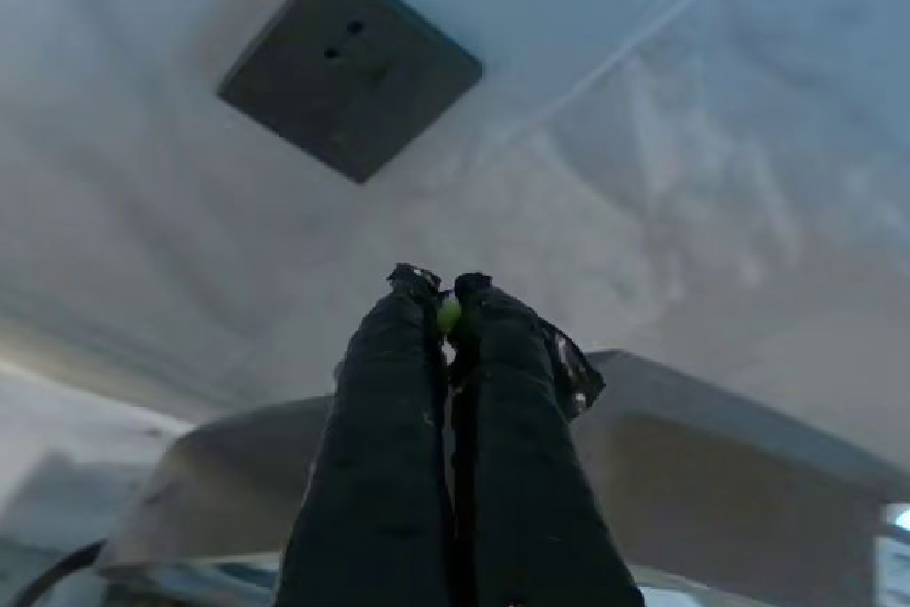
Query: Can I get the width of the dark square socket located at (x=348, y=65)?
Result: That'd be about 91 millimeters.
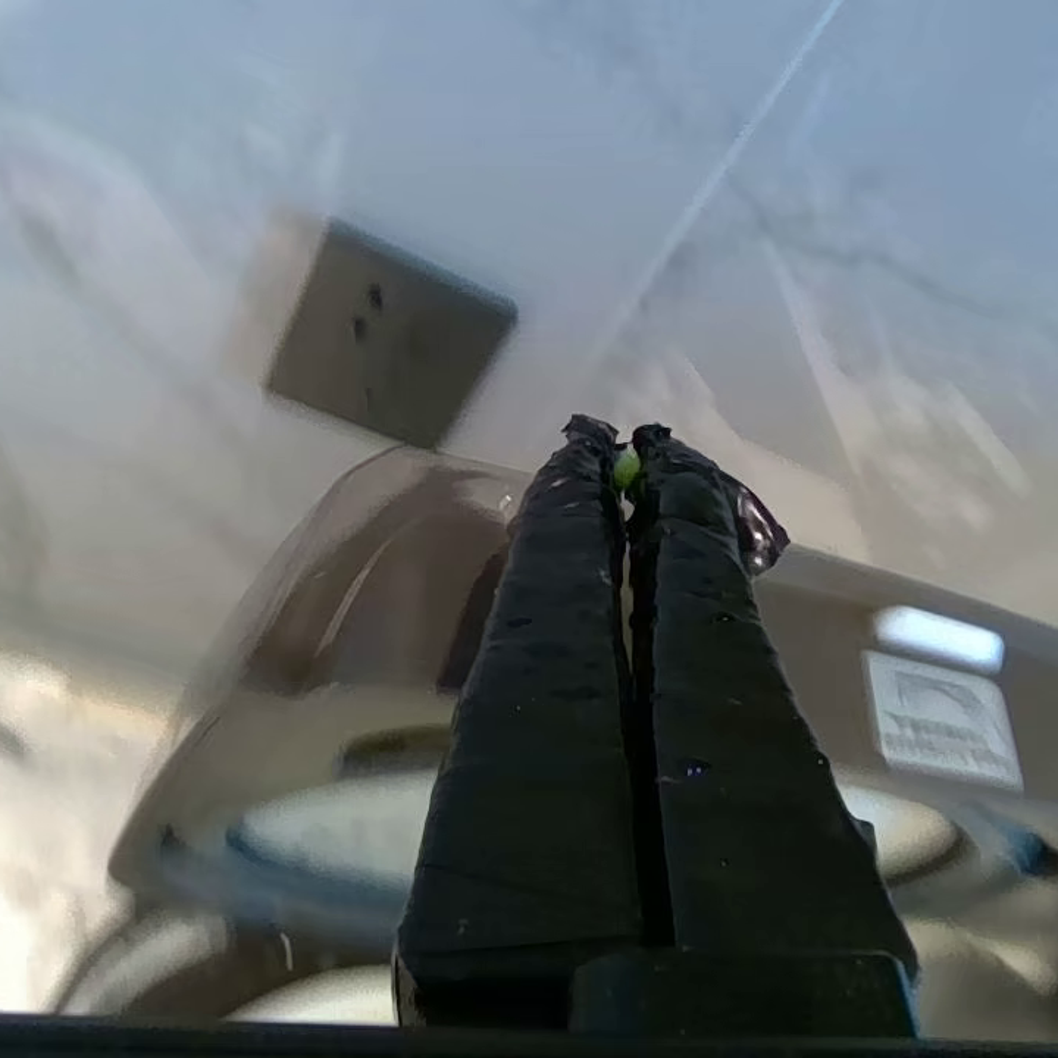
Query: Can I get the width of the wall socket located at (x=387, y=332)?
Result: That'd be about 89 millimeters.
